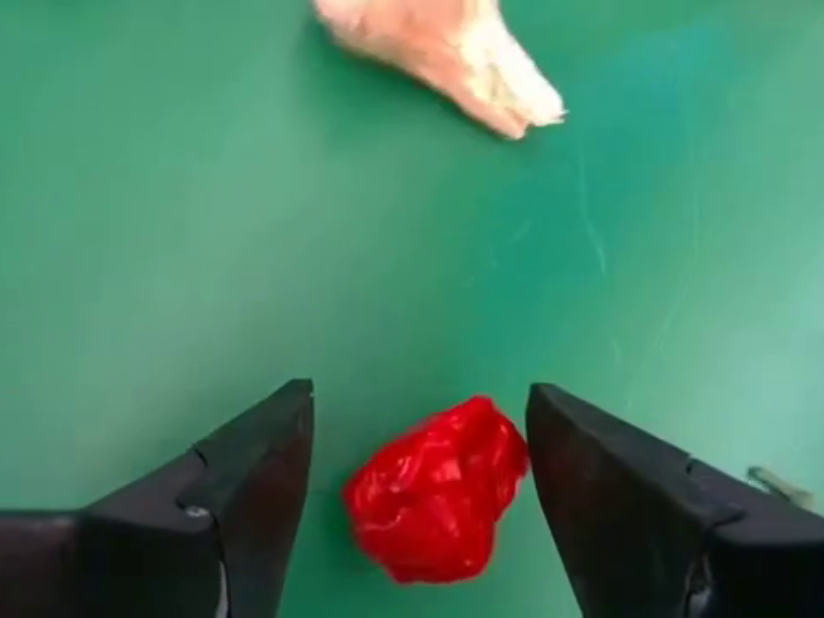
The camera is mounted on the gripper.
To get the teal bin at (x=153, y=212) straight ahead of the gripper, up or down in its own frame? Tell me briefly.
It's up in the gripper's frame.
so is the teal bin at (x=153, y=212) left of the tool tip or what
yes
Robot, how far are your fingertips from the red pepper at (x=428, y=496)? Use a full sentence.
Measured at the fingertips, my distance to the red pepper at (x=428, y=496) is 0.7 in.
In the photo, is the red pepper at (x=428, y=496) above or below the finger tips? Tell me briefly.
In the photo, the red pepper at (x=428, y=496) is below the finger tips.
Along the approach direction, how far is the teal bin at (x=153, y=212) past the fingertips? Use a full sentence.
The gripper's remaining advance to be level with the teal bin at (x=153, y=212) is 0.8 in.
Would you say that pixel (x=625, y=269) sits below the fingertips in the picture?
No.
